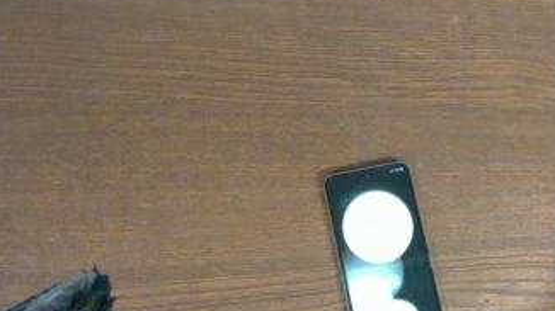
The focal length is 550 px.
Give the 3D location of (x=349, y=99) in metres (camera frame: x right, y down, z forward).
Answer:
(0.062, -0.048, 0.469)

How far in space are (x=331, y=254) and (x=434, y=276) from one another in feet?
0.282

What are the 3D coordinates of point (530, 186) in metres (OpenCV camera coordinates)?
(0.219, 0.028, 0.453)

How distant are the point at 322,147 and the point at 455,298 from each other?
0.163 metres

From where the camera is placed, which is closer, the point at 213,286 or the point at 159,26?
the point at 213,286

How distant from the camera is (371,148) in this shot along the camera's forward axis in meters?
0.460

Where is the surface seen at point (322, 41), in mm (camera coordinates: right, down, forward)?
(40, -100, 480)

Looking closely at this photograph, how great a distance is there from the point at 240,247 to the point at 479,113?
232 millimetres

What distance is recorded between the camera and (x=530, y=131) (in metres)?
0.464

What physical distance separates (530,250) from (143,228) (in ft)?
1.019

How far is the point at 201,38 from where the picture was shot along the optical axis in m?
0.480

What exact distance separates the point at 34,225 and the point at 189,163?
0.383ft

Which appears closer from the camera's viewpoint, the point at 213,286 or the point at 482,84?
the point at 213,286

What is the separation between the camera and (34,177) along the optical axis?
1.491 feet

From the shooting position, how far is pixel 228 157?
0.458 meters

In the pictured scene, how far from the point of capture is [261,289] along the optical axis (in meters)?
0.436

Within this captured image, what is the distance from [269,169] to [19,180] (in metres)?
0.184

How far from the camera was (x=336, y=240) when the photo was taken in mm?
439

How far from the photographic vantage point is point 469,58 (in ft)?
1.570

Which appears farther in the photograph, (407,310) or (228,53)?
(228,53)

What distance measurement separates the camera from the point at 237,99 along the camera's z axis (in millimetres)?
469
